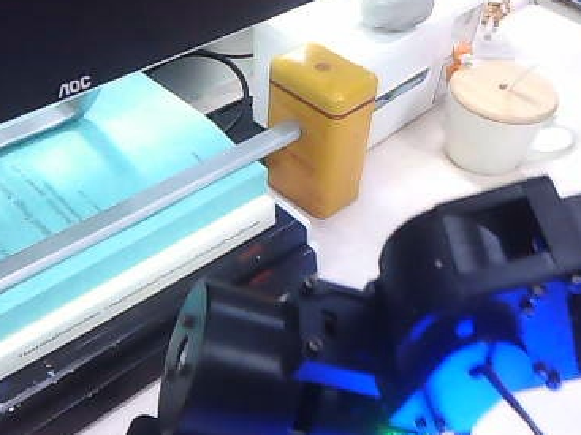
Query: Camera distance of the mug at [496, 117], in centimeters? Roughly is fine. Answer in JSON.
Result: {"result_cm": 67}
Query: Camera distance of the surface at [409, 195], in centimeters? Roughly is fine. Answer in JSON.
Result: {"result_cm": 70}
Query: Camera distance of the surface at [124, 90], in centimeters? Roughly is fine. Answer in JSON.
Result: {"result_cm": 62}
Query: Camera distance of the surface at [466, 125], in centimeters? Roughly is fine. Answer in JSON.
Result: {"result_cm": 70}
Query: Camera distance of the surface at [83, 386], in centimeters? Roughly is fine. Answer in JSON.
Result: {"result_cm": 48}
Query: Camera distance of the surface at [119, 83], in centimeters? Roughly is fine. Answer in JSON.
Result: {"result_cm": 63}
